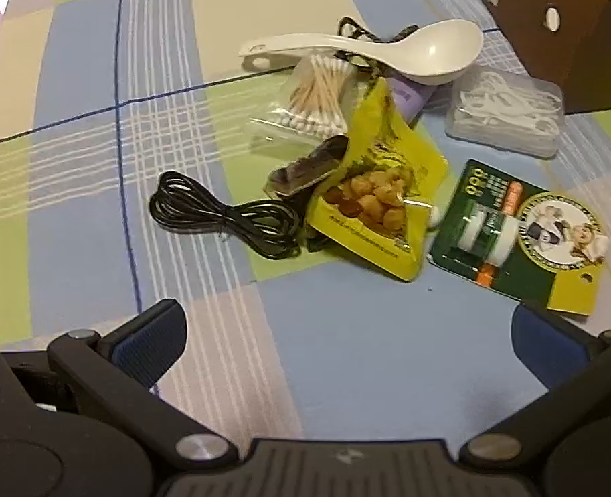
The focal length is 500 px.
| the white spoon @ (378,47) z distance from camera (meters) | 0.339 |
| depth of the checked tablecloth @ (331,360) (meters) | 0.268 |
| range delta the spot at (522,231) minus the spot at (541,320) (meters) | 0.185 |
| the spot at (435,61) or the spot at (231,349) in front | spot at (231,349) |
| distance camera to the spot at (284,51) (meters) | 0.361 |
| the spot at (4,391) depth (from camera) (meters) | 0.074 |
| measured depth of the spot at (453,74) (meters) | 0.306 |
